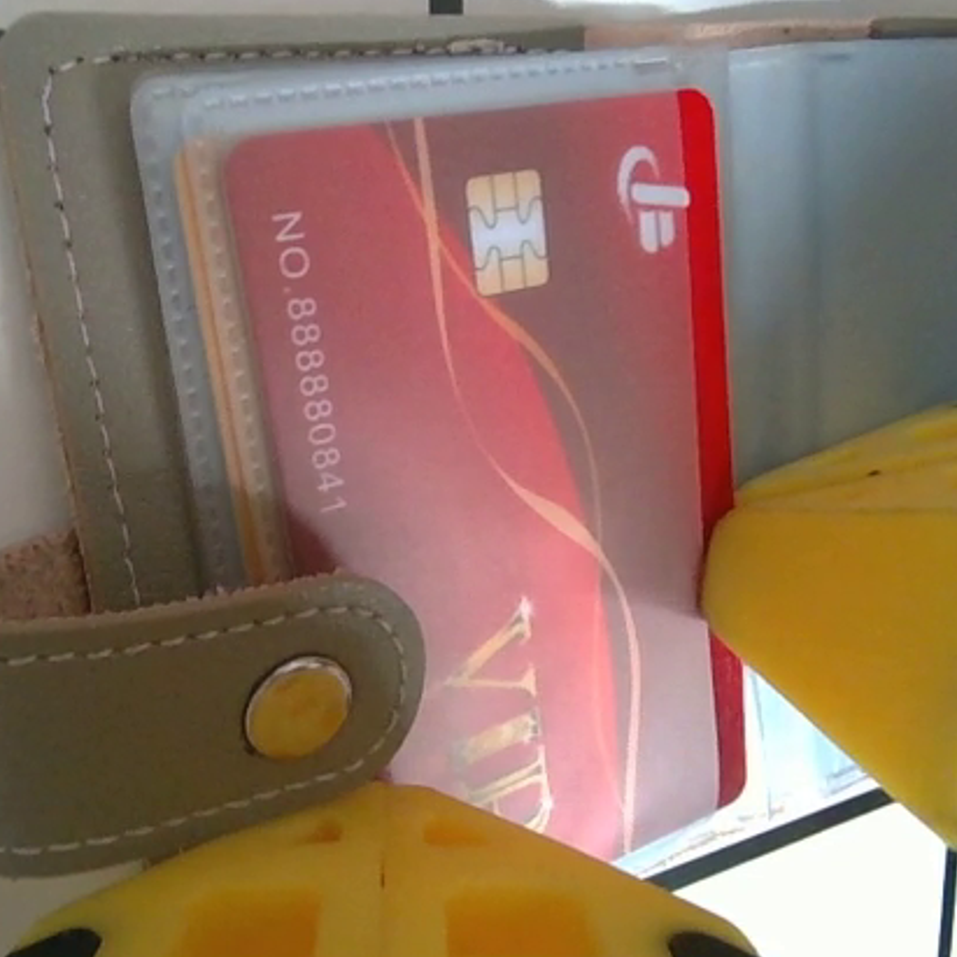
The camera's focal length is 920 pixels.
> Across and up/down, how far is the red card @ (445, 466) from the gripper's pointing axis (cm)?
0.6 to the right, then 3.5 up
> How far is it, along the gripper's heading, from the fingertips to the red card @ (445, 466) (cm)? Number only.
1.2
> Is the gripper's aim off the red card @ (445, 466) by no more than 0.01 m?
No.
